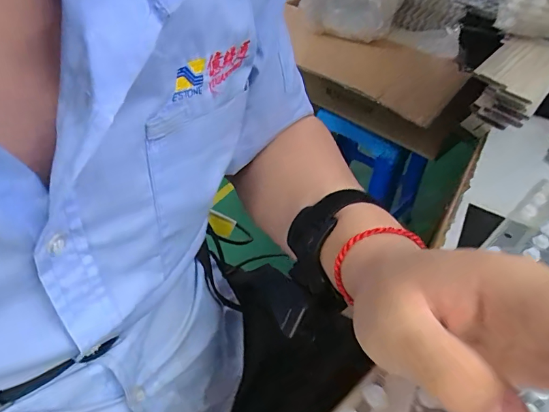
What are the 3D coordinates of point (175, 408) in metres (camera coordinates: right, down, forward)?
(-0.075, 0.151, 0.310)

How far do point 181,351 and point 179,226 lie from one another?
11.6cm

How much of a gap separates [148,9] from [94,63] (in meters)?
0.036

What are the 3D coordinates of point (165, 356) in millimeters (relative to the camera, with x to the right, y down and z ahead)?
(-82, 111, 305)

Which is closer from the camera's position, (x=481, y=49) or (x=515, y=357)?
(x=515, y=357)

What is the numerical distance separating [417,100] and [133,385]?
0.763 meters

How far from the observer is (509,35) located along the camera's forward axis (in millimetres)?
397

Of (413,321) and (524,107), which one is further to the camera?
(524,107)

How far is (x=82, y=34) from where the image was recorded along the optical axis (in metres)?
0.143

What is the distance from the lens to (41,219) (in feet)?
0.630

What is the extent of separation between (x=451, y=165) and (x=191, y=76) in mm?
797

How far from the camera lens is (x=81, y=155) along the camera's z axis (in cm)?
15.9

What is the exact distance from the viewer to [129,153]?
20.5 centimetres

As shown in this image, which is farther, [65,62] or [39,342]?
[39,342]

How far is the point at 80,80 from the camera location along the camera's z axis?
150 mm

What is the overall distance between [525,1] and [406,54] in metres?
0.545

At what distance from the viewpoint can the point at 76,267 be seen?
0.219m

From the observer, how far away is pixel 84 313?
0.227 m

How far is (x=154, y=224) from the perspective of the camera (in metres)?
0.243

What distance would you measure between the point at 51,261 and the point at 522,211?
350 mm

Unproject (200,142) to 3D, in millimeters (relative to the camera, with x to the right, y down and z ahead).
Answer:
(-44, -37, 240)

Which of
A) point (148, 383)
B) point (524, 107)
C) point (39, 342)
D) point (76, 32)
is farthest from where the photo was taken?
point (524, 107)

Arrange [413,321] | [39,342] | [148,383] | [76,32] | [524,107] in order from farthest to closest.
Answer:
[524,107] > [148,383] > [39,342] > [413,321] > [76,32]
